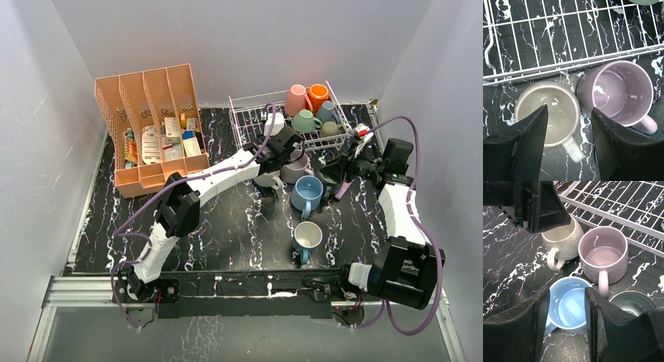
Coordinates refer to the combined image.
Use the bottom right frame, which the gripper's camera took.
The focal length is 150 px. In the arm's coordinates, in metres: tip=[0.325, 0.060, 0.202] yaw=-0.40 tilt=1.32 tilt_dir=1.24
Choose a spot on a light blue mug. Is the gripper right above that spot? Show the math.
Light blue mug: at (567, 313)
Spot straight below the gripper: (590, 316)
Error right in the picture ≈ -0.033 m
Error up in the picture ≈ -0.002 m
Picture right, in the arm's axes = (cos(yaw), sin(yaw)) = (cos(-0.40), sin(-0.40)) = (0.921, -0.389)
Picture up, in the arm's axes = (-sin(yaw), cos(yaw)) = (0.389, 0.921)
Move = error right × picture right + error up × picture up = -0.033 × (0.921, -0.389) + (-0.002) × (0.389, 0.921) = (-0.031, 0.011) m
Goal = tip + move = (0.325, 0.060) + (-0.031, 0.011) = (0.294, 0.071) m
Length of the move = √((-0.031)² + 0.011²) = 0.033 m
Lined up (within 0.02 m)? 0.033 ≥ 0.02, so no
